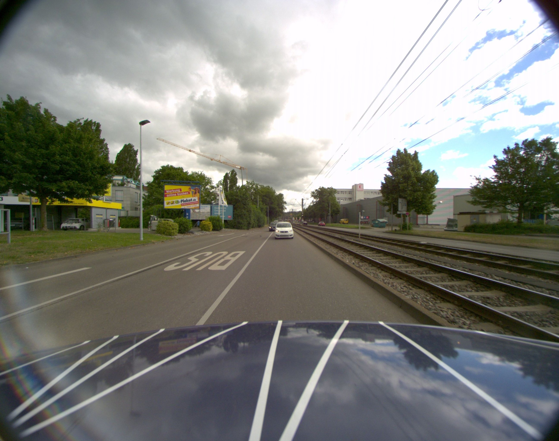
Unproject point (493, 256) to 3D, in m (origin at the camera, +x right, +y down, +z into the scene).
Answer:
(8.79, 1.38, 8.10)

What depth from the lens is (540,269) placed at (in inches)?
239

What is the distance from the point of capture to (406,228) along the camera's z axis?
27.9 meters

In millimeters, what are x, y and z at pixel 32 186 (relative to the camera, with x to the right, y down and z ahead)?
(-14044, -2029, 11096)

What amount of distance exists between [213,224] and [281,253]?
19.4 m

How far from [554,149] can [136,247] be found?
112 feet

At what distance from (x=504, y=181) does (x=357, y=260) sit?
71.9 ft

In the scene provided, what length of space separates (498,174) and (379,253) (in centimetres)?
2057

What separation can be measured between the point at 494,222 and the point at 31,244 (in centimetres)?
3937

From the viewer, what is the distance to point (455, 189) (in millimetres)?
47551

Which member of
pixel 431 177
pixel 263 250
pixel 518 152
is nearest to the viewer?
pixel 263 250

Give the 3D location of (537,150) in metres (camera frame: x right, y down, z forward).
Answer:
(23.08, -6.49, 17.61)

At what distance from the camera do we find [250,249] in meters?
11.8

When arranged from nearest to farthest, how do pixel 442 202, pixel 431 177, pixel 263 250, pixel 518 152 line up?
pixel 263 250, pixel 518 152, pixel 431 177, pixel 442 202

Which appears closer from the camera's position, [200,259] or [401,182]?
[200,259]

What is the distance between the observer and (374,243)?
43.9 feet

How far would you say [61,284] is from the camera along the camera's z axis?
18.0ft

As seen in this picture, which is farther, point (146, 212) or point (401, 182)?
point (146, 212)

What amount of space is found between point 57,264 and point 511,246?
24.8 m

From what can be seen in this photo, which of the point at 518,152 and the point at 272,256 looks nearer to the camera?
the point at 272,256

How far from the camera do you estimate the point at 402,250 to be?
9.54 metres

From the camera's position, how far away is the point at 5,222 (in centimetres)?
812

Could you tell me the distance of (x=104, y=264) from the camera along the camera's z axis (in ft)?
25.5
